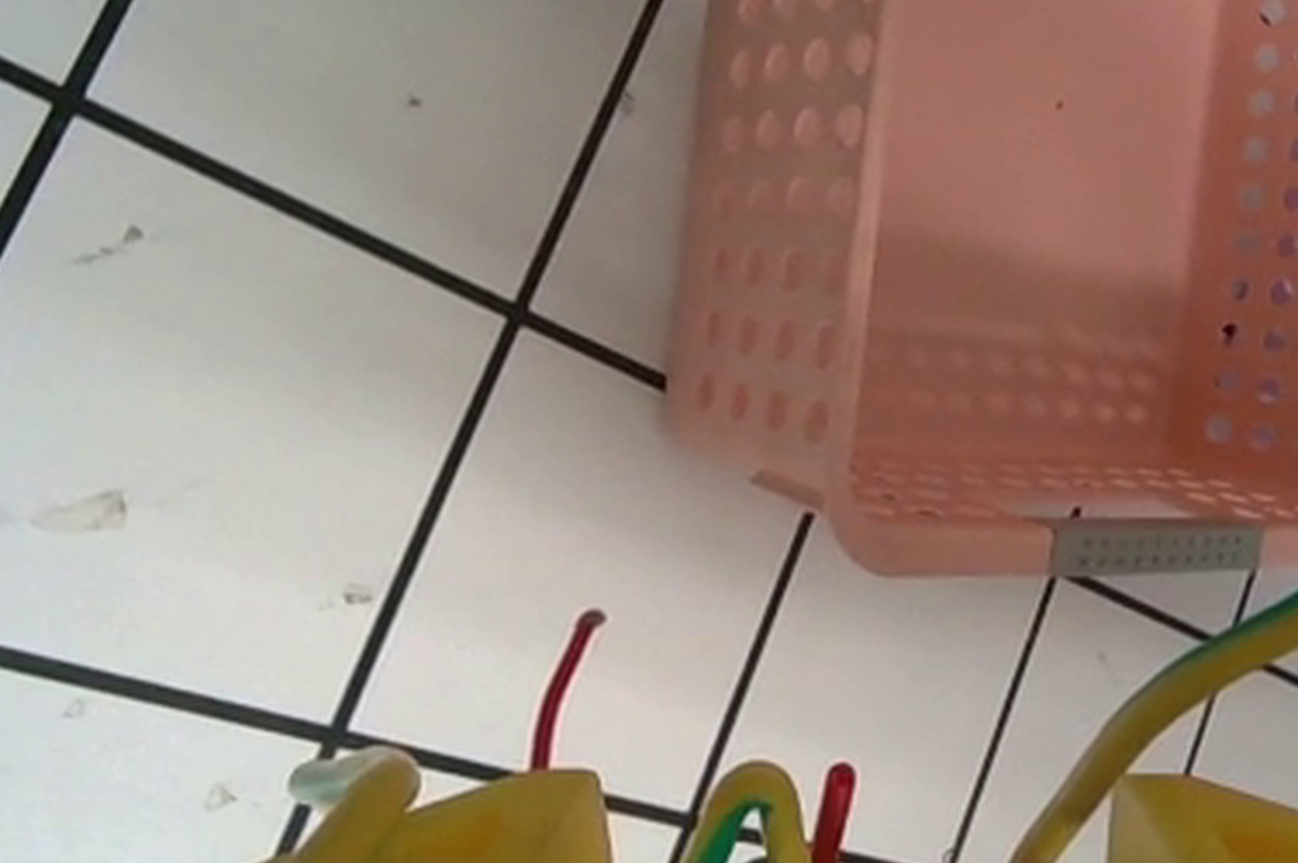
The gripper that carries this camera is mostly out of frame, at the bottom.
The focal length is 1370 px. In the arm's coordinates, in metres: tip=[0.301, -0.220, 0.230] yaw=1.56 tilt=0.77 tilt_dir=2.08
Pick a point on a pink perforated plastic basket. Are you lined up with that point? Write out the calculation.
Pink perforated plastic basket: pixel (1089, 22)
Spot straight below the gripper: (125, 423)
Gap right in the picture ≈ 0.266 m
Gap up in the picture ≈ 0.093 m
Picture right, in the arm's axes = (cos(yaw), sin(yaw)) = (cos(1.56), sin(1.56)) = (0.011, 1.000)
Picture up, in the arm's axes = (-sin(yaw), cos(yaw)) = (-1.000, 0.011)
Move = gap right × picture right + gap up × picture up = 0.266 × (0.011, 1.000) + 0.093 × (-1.000, 0.011) = (-0.090, 0.267) m
New position = tip + move = (0.301, -0.220) + (-0.090, 0.267) = (0.211, 0.047) m
Length of the move = √((-0.090)² + 0.267²) = 0.282 m
Lined up (within 0.02 m)? 0.282 ≥ 0.02, so no
